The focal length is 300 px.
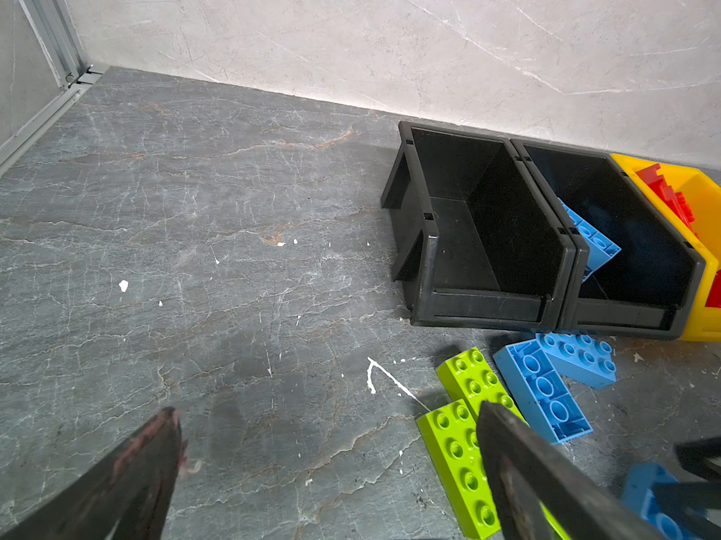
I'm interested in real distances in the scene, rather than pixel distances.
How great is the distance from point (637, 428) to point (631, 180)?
0.217 meters

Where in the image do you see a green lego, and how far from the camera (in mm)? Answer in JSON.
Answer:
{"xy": [453, 450], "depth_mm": 205}

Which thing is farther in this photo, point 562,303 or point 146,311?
point 562,303

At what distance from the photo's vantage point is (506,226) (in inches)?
12.12

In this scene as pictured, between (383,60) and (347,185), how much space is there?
0.226 m

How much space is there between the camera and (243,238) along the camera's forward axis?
0.911 feet

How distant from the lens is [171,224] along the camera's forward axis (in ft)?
0.878

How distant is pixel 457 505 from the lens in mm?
196

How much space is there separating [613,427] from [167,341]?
34.9cm

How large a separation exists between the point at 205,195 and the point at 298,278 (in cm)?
13.3

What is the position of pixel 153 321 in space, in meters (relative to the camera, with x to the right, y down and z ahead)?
(-0.157, 0.036, 0.218)

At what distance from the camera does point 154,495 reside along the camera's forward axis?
3.32 inches

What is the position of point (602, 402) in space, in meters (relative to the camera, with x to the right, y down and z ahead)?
(0.197, 0.101, 0.276)

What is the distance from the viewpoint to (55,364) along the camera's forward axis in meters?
0.188

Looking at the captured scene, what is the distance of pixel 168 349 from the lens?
0.210 metres

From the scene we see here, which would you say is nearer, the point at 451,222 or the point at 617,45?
the point at 451,222

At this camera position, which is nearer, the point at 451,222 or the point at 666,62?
the point at 451,222

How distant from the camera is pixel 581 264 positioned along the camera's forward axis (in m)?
0.253
